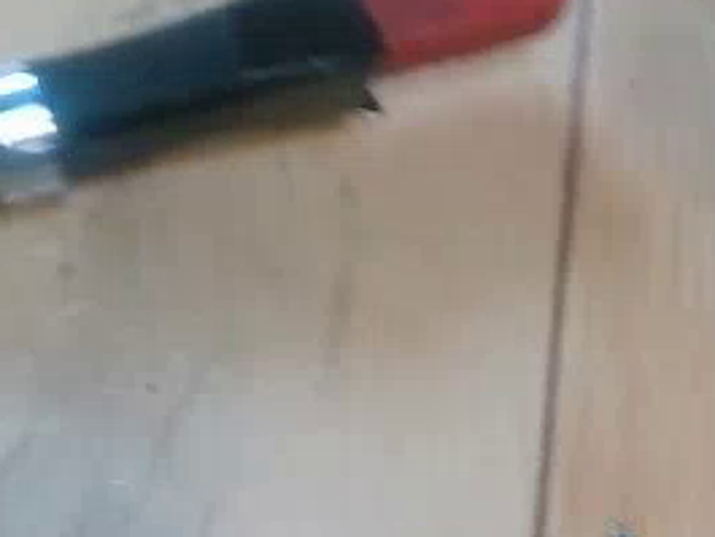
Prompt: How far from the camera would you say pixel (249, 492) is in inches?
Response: 12.4 inches.

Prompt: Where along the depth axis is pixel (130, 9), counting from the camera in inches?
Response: 14.1 inches.

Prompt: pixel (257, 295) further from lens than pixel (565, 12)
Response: No.

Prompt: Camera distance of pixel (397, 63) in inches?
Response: 13.5 inches.

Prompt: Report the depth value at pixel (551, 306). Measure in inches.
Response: 13.8 inches.

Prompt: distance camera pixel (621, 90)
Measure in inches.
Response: 14.9 inches.

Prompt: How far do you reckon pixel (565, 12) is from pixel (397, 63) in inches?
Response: 2.4 inches.

